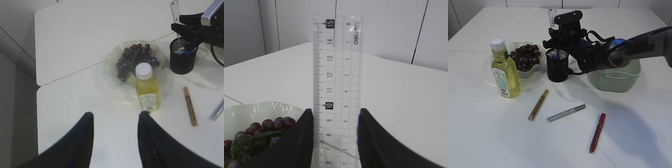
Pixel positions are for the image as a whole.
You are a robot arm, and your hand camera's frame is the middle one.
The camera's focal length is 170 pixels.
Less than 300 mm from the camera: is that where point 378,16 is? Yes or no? no
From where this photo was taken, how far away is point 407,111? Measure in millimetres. ~434 mm
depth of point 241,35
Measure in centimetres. ~111.0 cm
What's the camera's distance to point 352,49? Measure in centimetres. ~10.3 cm
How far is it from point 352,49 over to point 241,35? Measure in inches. ~47.5 in
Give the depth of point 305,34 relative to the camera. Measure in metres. ~1.024 m
